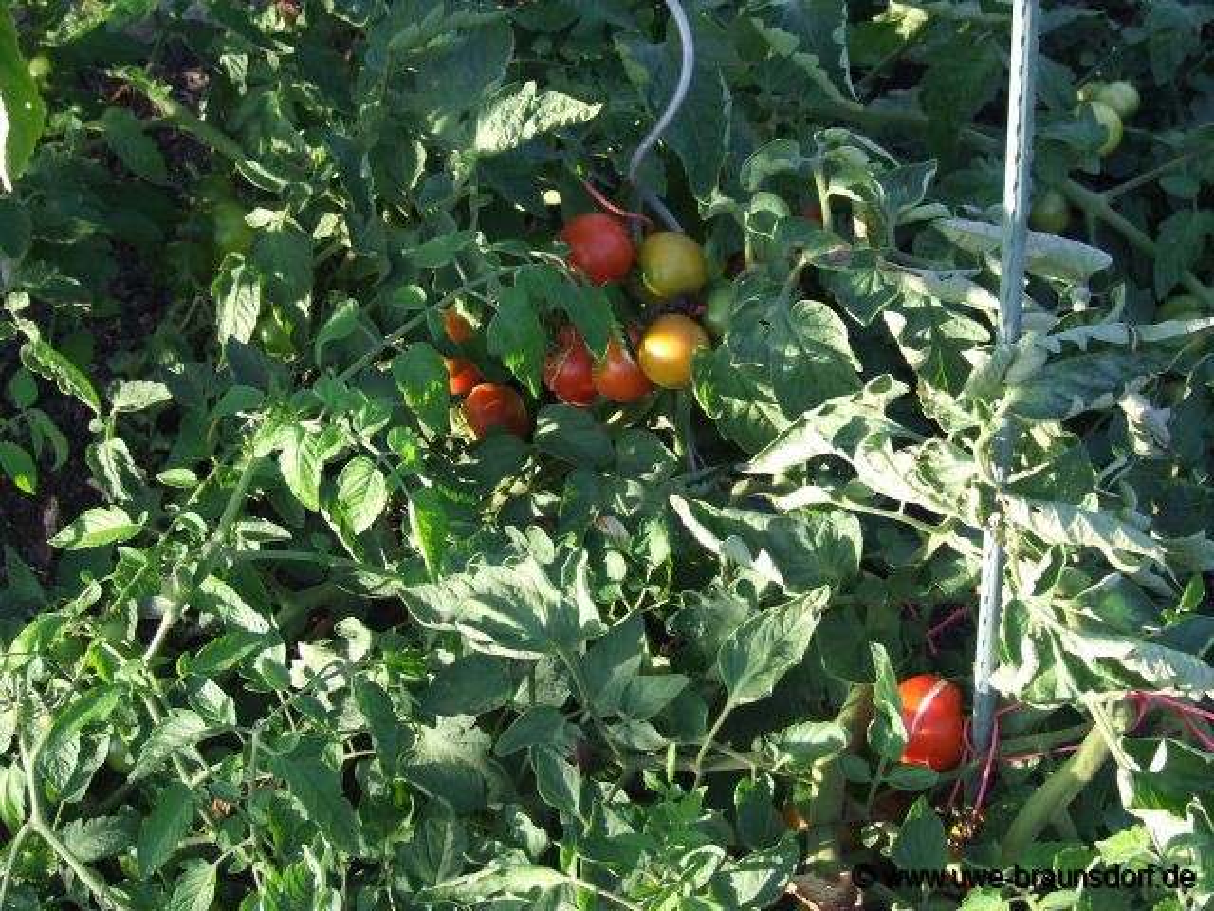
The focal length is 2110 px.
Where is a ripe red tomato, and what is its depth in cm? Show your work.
Pixel: (932, 722)
Edges: (924, 674), (939, 769)
Span in pixels = √((939 − 924)² + (769 − 674)²) = 96 px
Physical span ≈ 6.3 cm
Distance from the camera = focal length × physical span ÷ span in pixels = 2110 × 6.3 ÷ 96 = 138.5 cm
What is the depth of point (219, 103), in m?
1.710
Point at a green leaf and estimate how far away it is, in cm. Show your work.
Pixel: (509, 610)
Edges: (404, 600), (598, 617)
Span in pixels = √((598 − 404)² + (617 − 600)²) = 195 px
Physical span ≈ 11.8 cm
Distance from the camera = focal length × physical span ÷ span in pixels = 2110 × 11.8 ÷ 195 = 127.7 cm
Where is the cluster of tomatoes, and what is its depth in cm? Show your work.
Pixel: (623, 355)
Edges: (467, 422), (702, 257)
Span in pixels = √((702 − 467)² + (422 − 257)²) = 287 px
Physical span ≈ 20.7 cm
Distance from the camera = focal length × physical span ÷ span in pixels = 2110 × 20.7 ÷ 287 = 152.2 cm
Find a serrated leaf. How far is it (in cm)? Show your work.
Pixel: (769, 648)
Edges: (729, 703), (824, 589)
Span in pixels = √((824 − 729)² + (703 − 589)²) = 148 px
Physical span ≈ 9.1 cm
Distance from the camera = focal length × physical span ÷ span in pixels = 2110 × 9.1 ÷ 148 = 129.7 cm
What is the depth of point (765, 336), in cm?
142.6
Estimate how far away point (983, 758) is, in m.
1.367
